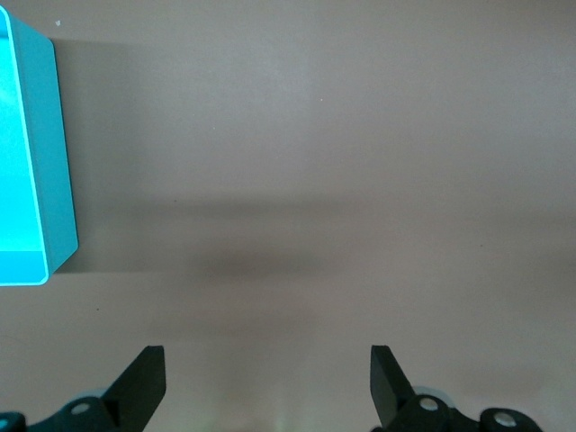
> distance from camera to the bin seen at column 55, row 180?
roughly 0.462 meters
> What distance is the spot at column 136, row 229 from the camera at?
roughly 0.537 meters
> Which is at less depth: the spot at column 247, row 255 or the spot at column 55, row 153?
the spot at column 55, row 153
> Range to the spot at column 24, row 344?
roughly 0.567 meters
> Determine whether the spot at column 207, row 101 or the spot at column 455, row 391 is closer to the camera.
the spot at column 207, row 101
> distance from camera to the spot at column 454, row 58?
roughly 0.520 meters
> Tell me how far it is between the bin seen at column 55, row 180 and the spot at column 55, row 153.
roughly 0.036 meters
